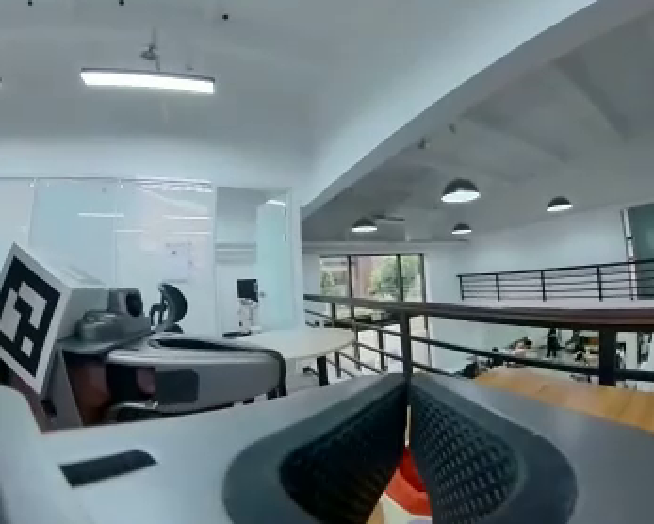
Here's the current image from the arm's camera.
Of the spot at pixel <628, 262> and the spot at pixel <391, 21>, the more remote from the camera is the spot at pixel <628, 262>.
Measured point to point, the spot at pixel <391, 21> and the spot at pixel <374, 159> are 1.22 m apart.
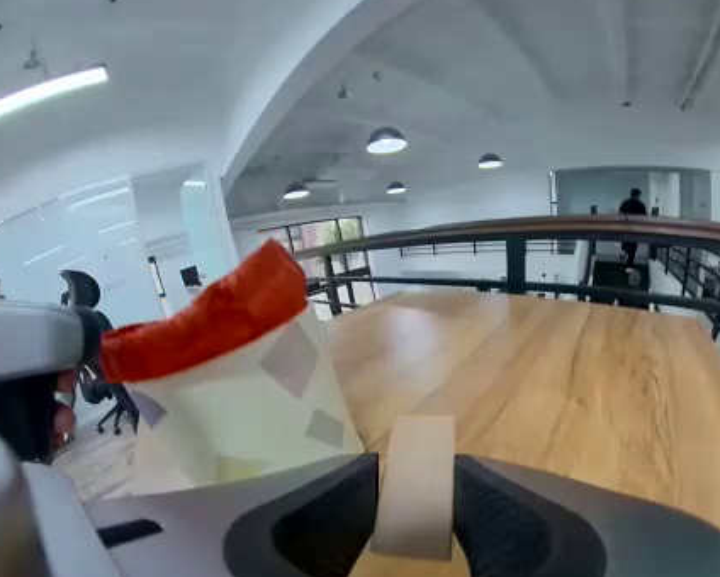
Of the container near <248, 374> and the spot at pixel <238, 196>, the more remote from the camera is the spot at pixel <238, 196>.
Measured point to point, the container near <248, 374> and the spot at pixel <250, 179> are 6.64 m apart.
